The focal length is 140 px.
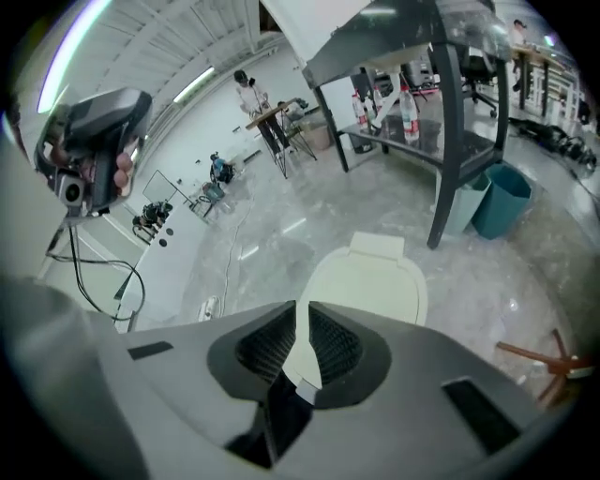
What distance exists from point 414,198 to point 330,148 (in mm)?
1424

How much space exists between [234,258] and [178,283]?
0.89m

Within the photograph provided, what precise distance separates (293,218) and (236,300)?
741 millimetres

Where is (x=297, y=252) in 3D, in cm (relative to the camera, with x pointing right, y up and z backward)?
(-3.5, -11.2, -89.2)

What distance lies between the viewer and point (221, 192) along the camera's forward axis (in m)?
2.82

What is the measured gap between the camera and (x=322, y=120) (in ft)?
5.84

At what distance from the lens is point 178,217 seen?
1638 millimetres

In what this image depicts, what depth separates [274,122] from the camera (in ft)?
7.26

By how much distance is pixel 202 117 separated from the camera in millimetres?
3005

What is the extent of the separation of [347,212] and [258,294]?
0.78 metres

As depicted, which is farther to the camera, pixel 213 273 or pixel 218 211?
pixel 218 211

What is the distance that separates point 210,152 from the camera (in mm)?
3794

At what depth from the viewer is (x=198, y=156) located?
146.81 inches

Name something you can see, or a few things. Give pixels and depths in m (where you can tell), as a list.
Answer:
- teal bucket (505, 196)
- lid (370, 281): 0.229 m

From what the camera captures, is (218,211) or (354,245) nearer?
(354,245)

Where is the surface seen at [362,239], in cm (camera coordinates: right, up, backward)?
(12.5, -0.9, -28.6)

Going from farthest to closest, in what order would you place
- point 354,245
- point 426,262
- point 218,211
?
point 218,211
point 426,262
point 354,245

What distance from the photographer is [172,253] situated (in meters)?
1.34
